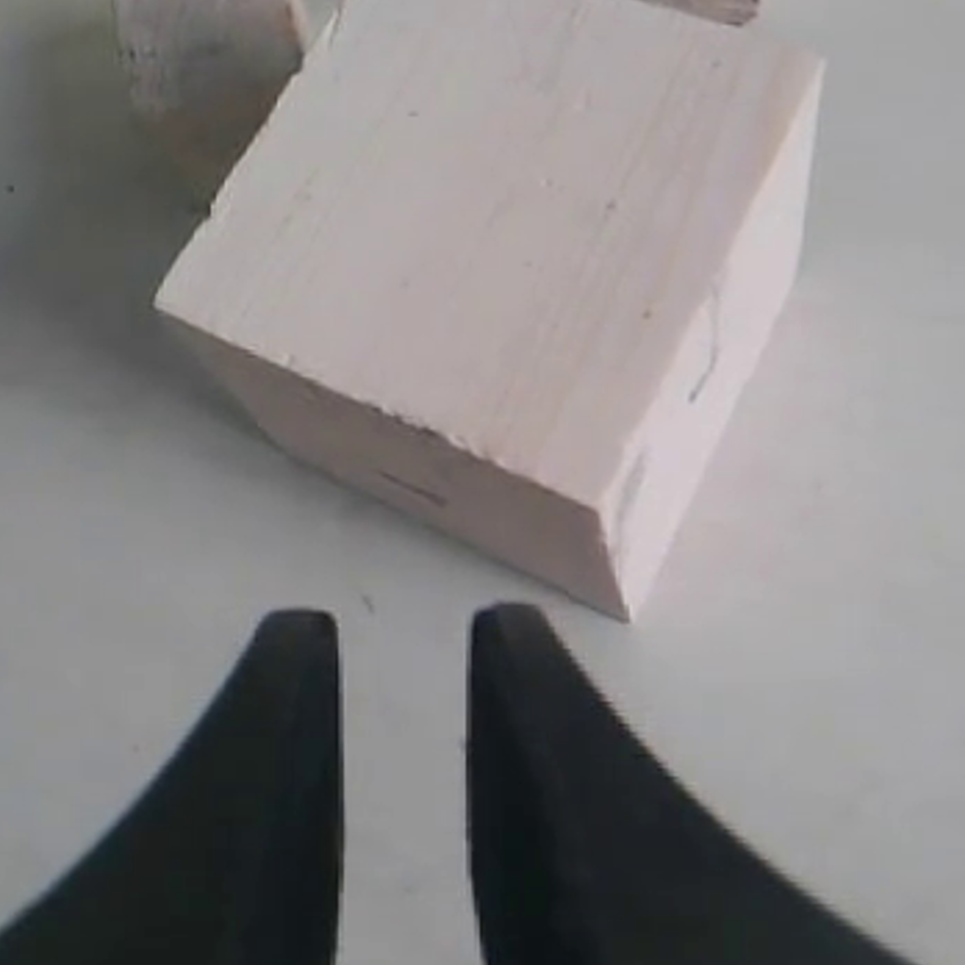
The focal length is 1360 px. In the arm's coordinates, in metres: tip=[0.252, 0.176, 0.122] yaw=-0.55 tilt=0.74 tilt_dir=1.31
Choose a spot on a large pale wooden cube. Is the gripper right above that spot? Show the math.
Large pale wooden cube: pixel (492, 264)
Going straight down, the gripper lands at: (575, 776)
Error right in the picture: about -0.003 m
Error up in the picture: about 0.072 m
Picture right, in the arm's axes = (cos(yaw), sin(yaw)) = (cos(-0.55), sin(-0.55)) = (0.853, -0.523)
Picture up, in the arm's axes = (-sin(yaw), cos(yaw)) = (0.523, 0.853)
Move = error right * picture right + error up * picture up = -0.003 * (0.853, -0.523) + 0.072 * (0.523, 0.853) = (0.035, 0.063) m
New position = tip + move = (0.252, 0.176) + (0.035, 0.063) = (0.287, 0.239) m
Distance to move = sqrt(0.035^2 + 0.063^2) = 0.072 m
Lined up (within 0.02 m)? 0.072 >= 0.02, so no
